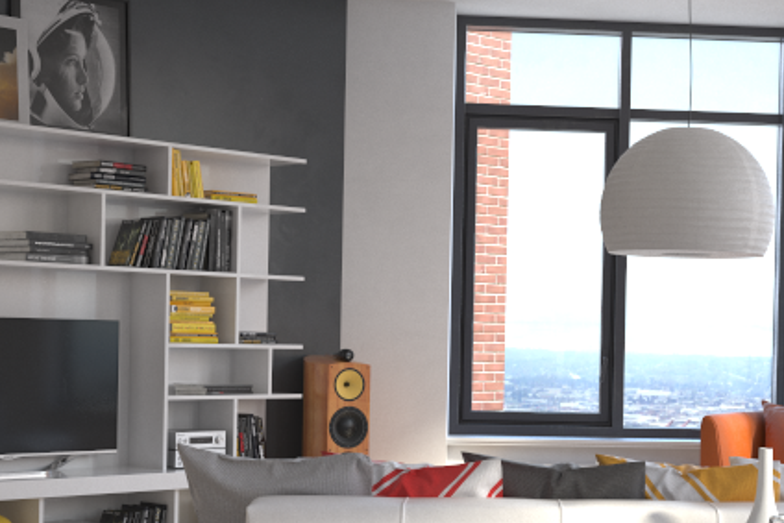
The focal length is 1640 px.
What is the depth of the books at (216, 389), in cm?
817.3
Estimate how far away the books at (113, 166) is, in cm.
770.1
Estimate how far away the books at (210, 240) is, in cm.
812.9
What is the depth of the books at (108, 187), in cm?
769.6
